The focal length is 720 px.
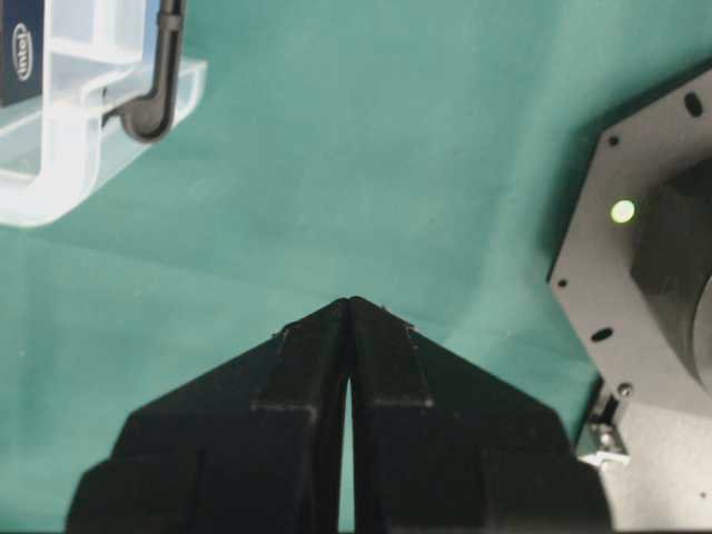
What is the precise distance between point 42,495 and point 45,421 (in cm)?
5.0

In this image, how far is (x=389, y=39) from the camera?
26.0 cm

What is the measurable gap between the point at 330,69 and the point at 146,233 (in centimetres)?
10.3

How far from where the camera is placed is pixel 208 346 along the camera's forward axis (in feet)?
1.075

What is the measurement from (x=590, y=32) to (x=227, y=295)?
0.581 feet

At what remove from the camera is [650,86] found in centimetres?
26.4

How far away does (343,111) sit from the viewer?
27.3 centimetres

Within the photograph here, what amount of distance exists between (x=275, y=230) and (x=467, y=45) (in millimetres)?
105

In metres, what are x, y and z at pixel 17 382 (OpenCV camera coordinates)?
(-0.159, 0.048, 0.342)

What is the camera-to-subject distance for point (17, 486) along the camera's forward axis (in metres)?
0.372

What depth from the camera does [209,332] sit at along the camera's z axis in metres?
0.324

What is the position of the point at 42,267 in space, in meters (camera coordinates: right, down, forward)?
(-0.134, -0.006, 0.312)

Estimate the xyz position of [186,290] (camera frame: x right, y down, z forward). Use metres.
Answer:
(-0.072, 0.004, 0.314)

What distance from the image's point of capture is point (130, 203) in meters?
0.295

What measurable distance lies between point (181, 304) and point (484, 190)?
0.139m

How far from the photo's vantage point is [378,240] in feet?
0.979

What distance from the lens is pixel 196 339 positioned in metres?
0.326

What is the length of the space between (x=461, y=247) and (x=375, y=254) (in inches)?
1.40
